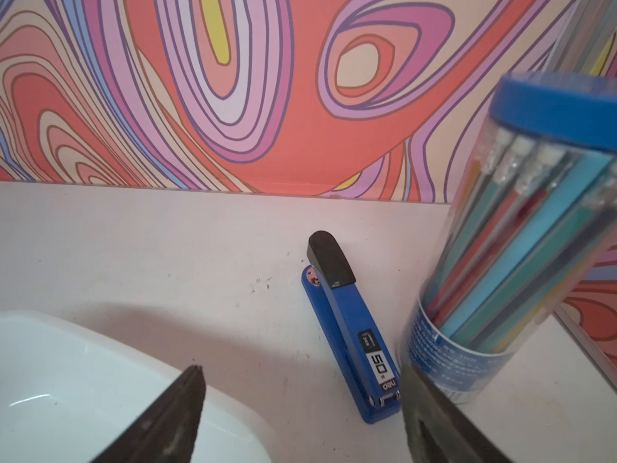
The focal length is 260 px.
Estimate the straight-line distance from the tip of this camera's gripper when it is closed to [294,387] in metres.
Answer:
0.141

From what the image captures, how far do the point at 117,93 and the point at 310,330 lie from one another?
0.449m

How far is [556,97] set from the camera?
0.308 ft

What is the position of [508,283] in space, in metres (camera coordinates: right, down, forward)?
(0.103, 0.025, 0.135)

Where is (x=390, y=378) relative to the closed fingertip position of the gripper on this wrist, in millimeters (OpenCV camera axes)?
(60, 48, 92)

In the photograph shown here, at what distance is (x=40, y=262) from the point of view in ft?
1.011

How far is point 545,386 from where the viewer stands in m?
0.224

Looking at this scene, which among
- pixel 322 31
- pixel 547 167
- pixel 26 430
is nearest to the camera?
pixel 547 167

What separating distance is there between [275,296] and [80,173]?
1.511 ft

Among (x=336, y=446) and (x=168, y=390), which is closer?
(x=168, y=390)

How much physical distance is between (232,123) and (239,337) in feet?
1.059

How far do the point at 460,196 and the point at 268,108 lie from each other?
1.140 feet

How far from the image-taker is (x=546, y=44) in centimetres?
35.0

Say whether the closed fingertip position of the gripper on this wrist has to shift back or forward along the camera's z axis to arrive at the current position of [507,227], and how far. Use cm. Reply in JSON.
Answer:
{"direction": "forward", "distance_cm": 2.9}

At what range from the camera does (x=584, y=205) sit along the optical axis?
0.103 metres

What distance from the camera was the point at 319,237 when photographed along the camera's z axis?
266 millimetres

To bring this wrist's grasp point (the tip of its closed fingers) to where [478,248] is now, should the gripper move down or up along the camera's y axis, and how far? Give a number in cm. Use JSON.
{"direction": "up", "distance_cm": 4.2}

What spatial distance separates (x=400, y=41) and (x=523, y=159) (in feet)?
1.093

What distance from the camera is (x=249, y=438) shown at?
129mm

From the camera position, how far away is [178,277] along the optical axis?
0.302 m

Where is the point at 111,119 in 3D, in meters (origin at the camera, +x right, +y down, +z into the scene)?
(-0.329, -0.173, 0.425)

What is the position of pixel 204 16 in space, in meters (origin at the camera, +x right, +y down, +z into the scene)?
(-0.143, -0.276, 0.354)

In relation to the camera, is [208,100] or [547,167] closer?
[547,167]

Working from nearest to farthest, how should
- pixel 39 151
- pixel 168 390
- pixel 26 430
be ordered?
pixel 168 390, pixel 26 430, pixel 39 151

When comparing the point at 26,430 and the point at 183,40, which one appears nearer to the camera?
the point at 26,430

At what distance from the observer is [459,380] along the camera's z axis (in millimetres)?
185

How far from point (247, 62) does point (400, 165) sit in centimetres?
28.9
